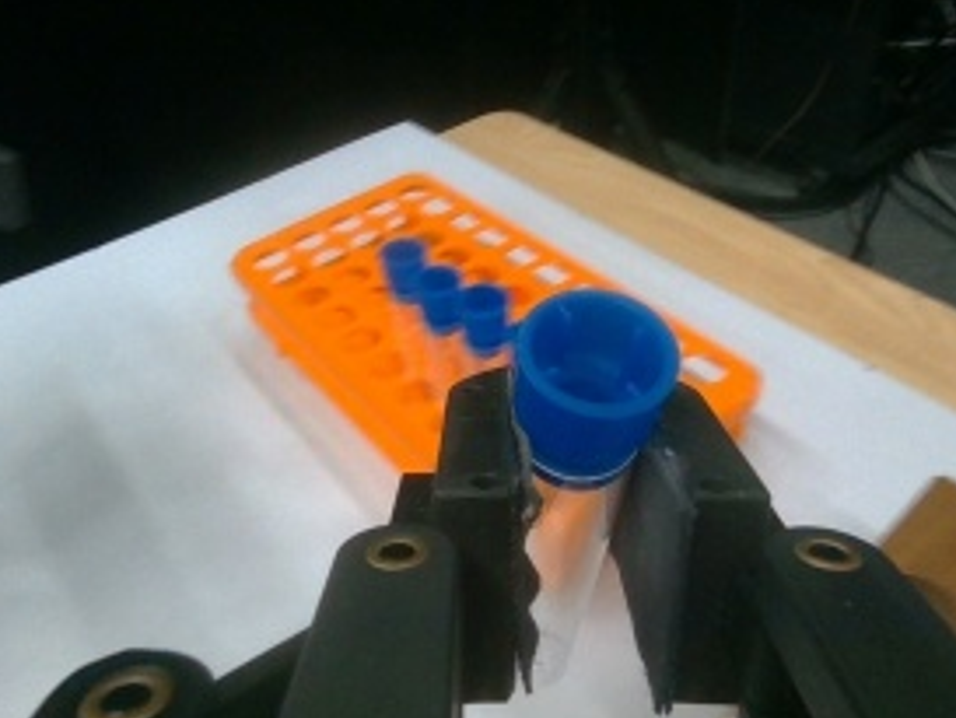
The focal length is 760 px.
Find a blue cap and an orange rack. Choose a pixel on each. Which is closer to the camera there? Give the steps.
Blue cap: pixel (579, 457), depth ≈ 8.2 cm
Orange rack: pixel (306, 271), depth ≈ 37.5 cm
Comparison: 8.2 < 37.5
Closer to the camera: blue cap
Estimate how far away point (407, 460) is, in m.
0.313
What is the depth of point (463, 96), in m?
1.456
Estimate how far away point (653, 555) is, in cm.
8.4
